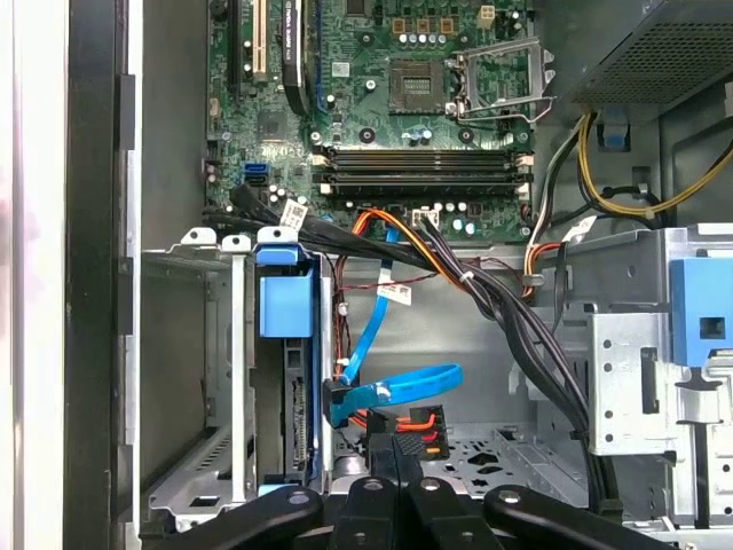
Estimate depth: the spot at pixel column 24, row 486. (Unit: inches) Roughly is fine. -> ~7 in.
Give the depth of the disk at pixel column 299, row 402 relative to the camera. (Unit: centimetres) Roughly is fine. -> ~20 cm.
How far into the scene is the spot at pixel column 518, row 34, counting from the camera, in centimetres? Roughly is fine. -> ~35 cm.
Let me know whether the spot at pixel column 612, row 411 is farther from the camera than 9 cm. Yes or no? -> Yes.
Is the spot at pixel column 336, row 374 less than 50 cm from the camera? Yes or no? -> Yes.
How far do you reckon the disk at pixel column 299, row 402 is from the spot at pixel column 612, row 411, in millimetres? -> ~135 mm.
